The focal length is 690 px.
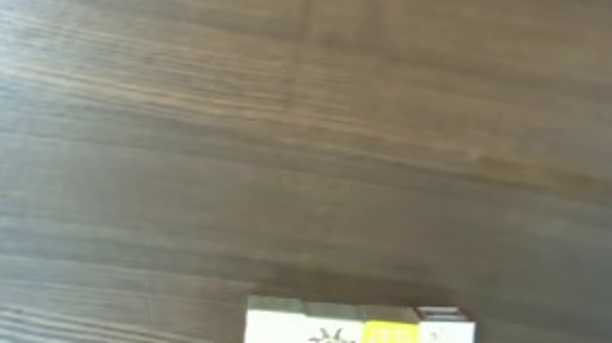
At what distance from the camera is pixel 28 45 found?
14.22 inches

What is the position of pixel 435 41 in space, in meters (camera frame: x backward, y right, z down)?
(-0.374, 0.068, -0.068)

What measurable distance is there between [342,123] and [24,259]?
0.188 m

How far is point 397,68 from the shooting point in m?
0.374

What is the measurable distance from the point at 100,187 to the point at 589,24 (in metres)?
0.276

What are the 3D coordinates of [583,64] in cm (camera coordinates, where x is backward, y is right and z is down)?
(-38.0, 14.9, -5.7)

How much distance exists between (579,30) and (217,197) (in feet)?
0.701

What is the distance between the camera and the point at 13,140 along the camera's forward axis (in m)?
0.364

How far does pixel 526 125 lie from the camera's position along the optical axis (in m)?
0.380

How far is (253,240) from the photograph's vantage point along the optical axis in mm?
375

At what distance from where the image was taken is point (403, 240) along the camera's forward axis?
38.0 centimetres

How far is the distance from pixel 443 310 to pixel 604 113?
0.139 meters

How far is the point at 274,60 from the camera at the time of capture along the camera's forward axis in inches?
14.55

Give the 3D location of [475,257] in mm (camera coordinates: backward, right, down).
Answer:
(-384, 94, 48)

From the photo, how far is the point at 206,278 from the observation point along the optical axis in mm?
375

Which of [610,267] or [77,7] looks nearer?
[77,7]

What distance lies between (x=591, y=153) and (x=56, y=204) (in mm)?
294

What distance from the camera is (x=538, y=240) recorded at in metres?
0.385

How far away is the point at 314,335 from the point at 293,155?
0.096 meters
